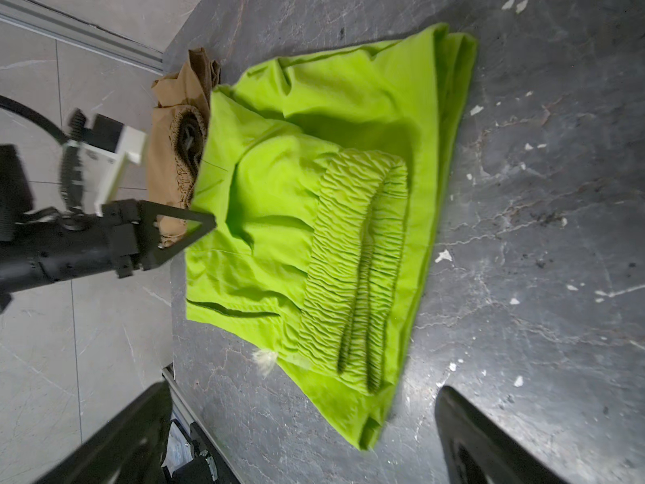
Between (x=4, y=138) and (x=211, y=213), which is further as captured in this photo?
(x=4, y=138)

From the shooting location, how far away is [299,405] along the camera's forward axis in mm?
314

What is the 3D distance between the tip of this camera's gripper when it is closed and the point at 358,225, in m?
0.12

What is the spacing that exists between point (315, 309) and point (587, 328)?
155 millimetres

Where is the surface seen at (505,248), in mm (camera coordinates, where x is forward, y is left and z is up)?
(172, -110, -4)

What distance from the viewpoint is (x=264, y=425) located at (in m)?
0.37

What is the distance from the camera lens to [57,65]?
1.644 feet

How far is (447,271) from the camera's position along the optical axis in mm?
196

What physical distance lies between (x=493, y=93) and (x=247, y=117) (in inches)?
8.03

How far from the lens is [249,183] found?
268 millimetres

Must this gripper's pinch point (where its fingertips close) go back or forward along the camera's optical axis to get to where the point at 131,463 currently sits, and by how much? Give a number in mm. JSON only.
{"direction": "back", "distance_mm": 23}

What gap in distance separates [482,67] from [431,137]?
0.05 meters

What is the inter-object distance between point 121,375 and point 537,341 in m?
0.81

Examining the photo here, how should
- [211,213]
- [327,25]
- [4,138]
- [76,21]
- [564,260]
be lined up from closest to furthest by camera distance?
1. [564,260]
2. [327,25]
3. [211,213]
4. [4,138]
5. [76,21]

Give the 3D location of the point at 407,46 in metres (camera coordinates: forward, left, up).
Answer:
(0.178, -0.054, 0.117)

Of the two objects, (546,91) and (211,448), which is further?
(211,448)

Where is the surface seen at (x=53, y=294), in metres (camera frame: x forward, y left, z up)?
(0.523, 0.557, -0.102)

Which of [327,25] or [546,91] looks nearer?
[546,91]

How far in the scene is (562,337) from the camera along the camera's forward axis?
15.8cm

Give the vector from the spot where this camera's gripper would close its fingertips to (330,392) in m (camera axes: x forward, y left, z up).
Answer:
(0.149, -0.014, -0.075)

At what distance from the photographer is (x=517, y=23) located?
0.16 meters

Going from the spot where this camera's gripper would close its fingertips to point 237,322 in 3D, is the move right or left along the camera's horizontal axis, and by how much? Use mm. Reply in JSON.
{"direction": "left", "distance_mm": 83}

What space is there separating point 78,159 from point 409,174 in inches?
11.59

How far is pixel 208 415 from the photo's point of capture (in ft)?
1.62

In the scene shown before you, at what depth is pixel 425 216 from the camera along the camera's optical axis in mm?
190

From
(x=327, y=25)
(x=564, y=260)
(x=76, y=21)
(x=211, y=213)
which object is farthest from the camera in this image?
(x=76, y=21)

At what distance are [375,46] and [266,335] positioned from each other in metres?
0.26
